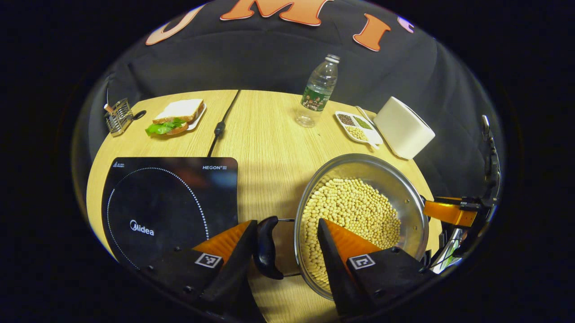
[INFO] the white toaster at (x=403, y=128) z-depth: 33.4 centimetres
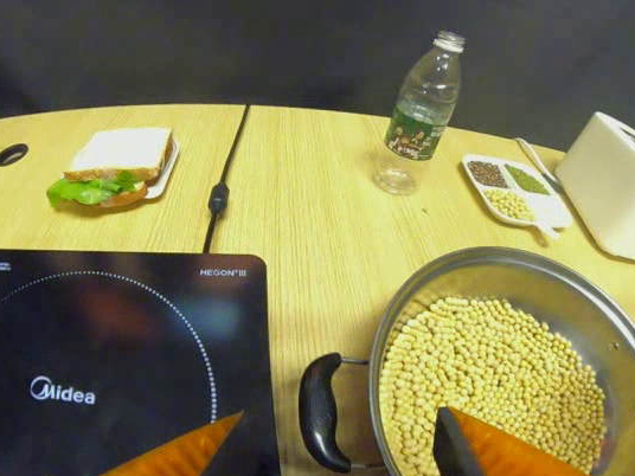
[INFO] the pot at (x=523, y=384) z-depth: 26.6 centimetres
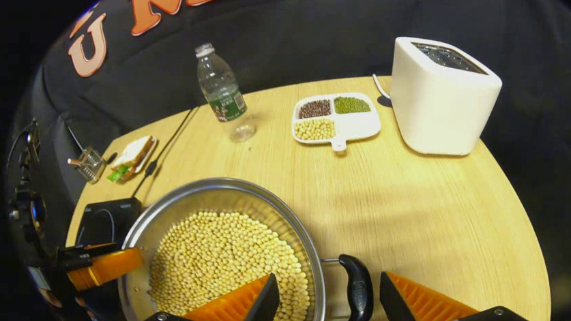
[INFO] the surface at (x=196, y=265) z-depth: 25.2 centimetres
